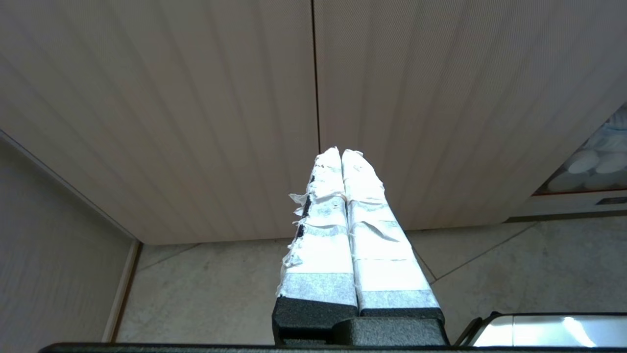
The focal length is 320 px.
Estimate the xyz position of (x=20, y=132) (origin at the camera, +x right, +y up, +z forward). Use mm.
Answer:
(-383, 64, 411)

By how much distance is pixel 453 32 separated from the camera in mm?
318

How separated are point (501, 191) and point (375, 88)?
37.3cm

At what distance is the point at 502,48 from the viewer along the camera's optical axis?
336 millimetres

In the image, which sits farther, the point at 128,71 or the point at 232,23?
the point at 128,71

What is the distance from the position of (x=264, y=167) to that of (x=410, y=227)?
1.260ft

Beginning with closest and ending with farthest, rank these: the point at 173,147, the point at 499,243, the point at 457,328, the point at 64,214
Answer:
the point at 173,147 < the point at 64,214 < the point at 457,328 < the point at 499,243

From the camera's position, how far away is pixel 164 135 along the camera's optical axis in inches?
16.60

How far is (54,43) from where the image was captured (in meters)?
0.309

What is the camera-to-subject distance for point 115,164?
1.540 ft

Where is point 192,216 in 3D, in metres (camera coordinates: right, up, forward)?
(-0.234, -0.069, 0.610)

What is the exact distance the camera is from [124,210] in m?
0.583

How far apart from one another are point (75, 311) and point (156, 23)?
54.7 cm

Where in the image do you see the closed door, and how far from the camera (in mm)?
(196, 113), 391 mm

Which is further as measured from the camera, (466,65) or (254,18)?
(466,65)

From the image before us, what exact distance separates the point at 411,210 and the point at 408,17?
409 millimetres

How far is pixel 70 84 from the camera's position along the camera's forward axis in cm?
34.9

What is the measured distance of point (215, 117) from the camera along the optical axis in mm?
399
